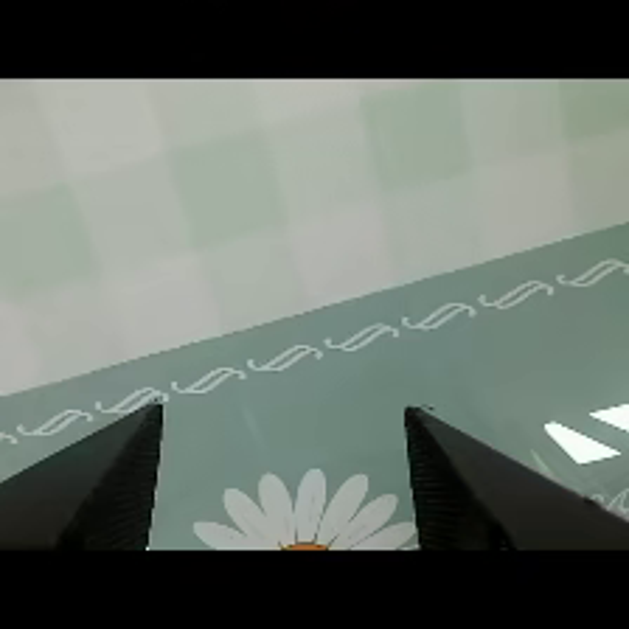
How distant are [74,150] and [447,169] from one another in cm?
14.8

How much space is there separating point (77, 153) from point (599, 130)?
0.685 ft

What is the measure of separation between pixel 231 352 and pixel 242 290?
0.092 feet

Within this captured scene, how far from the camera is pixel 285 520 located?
0.319 metres

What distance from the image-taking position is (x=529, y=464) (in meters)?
0.321

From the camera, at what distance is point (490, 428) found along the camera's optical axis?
0.313 m

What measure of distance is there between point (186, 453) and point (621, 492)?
212 millimetres

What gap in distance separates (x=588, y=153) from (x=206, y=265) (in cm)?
16.4

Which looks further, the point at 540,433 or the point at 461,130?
the point at 540,433

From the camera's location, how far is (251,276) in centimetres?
28.2

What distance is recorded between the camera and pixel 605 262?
0.292 meters

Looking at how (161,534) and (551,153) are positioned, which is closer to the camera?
(551,153)

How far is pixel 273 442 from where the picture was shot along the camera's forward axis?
1.006 feet

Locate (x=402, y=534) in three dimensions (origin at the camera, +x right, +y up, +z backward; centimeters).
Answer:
(5.3, -10.2, -32.7)

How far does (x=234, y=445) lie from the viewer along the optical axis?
1.002 ft

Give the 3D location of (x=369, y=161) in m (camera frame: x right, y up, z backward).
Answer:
(0.030, 0.066, -0.271)

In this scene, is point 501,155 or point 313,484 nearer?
point 501,155

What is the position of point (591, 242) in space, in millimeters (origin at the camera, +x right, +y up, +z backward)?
(128, 35, -289)

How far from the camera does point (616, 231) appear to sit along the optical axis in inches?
11.36

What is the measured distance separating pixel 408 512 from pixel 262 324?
11.8 centimetres

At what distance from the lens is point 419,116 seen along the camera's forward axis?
267 mm
